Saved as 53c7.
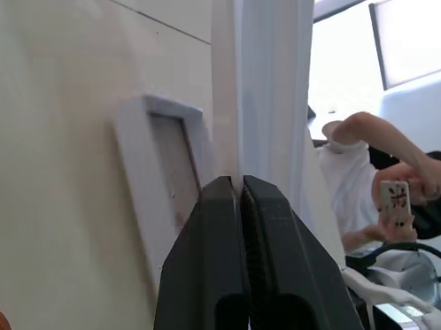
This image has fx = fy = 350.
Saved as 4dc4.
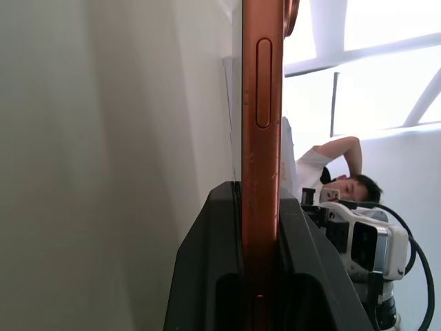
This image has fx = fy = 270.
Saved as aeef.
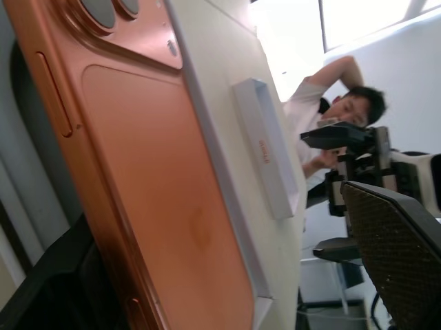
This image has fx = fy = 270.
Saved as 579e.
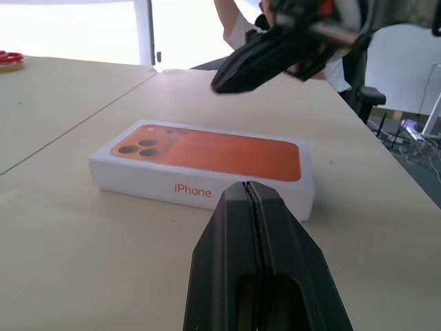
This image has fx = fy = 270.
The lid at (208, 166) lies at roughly 20.6 centimeters from the camera.
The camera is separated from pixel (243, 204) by 7.5 centimeters.
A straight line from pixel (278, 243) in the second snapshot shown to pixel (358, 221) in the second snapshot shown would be 23.9 centimeters long.
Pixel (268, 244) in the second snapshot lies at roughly 6.4 centimeters from the camera.
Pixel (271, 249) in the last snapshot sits 6.1 centimeters from the camera.
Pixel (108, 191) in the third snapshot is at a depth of 6.3 centimeters.
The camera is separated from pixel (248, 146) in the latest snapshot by 23.9 centimeters.
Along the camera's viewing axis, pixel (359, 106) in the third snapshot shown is 94.0 centimeters out.
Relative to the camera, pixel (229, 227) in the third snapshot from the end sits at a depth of 6.7 centimeters.
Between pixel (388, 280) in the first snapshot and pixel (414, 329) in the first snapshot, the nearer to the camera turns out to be pixel (414, 329) in the first snapshot.
